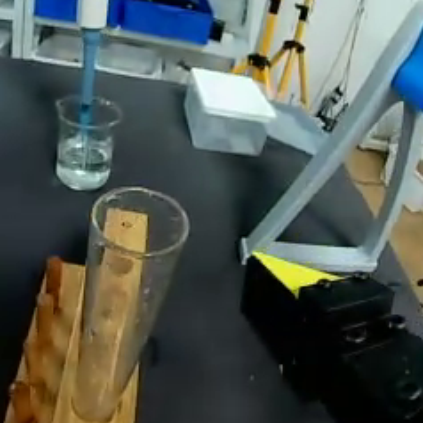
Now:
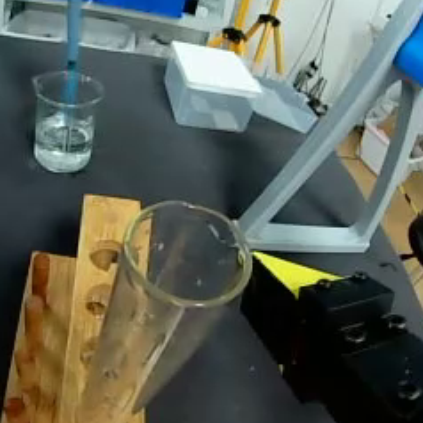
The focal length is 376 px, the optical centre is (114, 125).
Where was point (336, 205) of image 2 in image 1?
[346, 225]
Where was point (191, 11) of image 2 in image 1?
[216, 37]
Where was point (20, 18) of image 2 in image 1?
[49, 43]
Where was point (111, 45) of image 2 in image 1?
[137, 71]
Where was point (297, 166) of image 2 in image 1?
[303, 184]
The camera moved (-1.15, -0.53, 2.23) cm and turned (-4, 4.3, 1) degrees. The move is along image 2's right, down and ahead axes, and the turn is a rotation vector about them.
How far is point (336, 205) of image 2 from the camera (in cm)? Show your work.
Match in image 1: (346, 225)
Lens distortion: too large to triangulate
Estimated depth ≈ 38.4 cm
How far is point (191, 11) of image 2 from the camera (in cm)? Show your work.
Match in image 1: (216, 37)
Lens distortion: too large to triangulate
Estimated depth ≈ 177.6 cm
